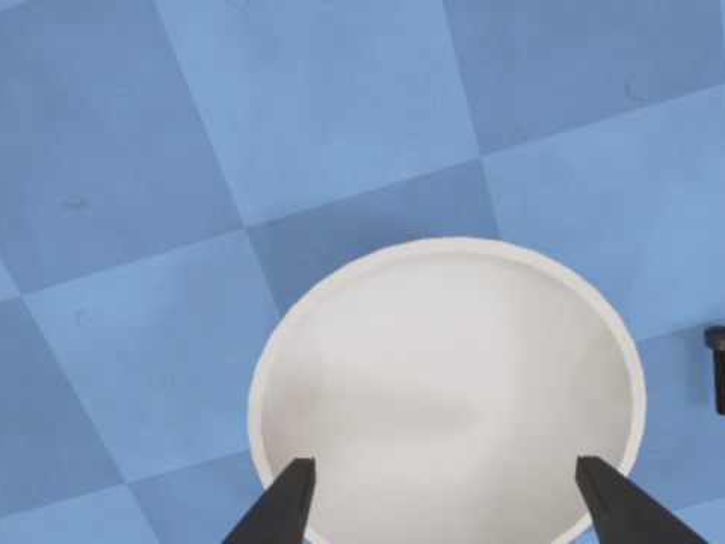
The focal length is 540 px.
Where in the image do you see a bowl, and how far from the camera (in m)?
(447, 396), 0.142 m

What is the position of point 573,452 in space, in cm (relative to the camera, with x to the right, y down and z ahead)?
(5.5, 4.8, 13.7)

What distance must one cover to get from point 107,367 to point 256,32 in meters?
0.093

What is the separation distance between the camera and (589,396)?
0.132 m

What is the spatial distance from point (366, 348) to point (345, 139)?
52 millimetres

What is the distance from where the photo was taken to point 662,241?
131 mm

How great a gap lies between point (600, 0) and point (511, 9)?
0.020m

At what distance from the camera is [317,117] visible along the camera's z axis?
125 millimetres

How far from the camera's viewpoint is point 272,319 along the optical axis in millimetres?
142

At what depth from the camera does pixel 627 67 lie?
11.9 cm

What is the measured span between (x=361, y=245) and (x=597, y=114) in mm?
64

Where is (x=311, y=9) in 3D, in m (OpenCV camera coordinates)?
(-0.011, -0.057, 0.119)

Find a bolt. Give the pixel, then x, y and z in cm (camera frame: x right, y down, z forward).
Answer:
[721, 364], at (9.5, 2.5, 13.5)

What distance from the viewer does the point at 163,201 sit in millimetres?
133

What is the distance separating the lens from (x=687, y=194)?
4.99 inches

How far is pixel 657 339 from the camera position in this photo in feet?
0.456
